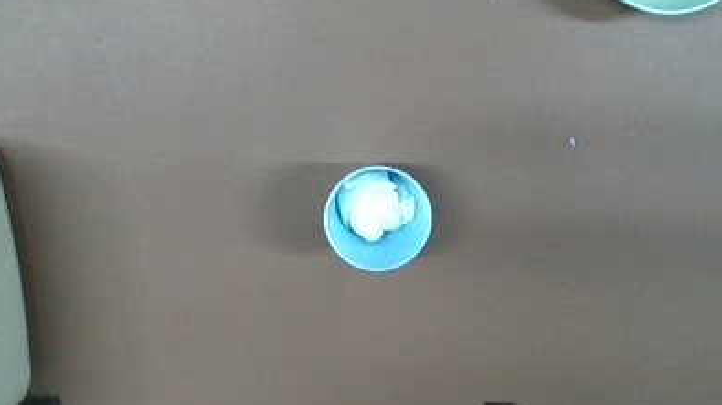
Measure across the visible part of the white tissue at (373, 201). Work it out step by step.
Actual size ~ 5.0 cm
Edge pixels: (359, 175), (390, 232)
Size in pixels = sqrt((390 - 359)**2 + (232 - 175)**2) = 65 px
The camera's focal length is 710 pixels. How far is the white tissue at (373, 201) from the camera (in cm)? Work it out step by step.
Depth = focal length * actual size / size in pixels = 710 * 5.0 / 65 = 54.6 cm
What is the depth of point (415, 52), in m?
0.573
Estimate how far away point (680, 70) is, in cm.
57.1
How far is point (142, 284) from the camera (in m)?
0.608
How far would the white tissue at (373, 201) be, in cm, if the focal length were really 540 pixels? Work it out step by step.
Depth = focal length * actual size / size in pixels = 540 * 5.0 / 65 = 41.5 cm
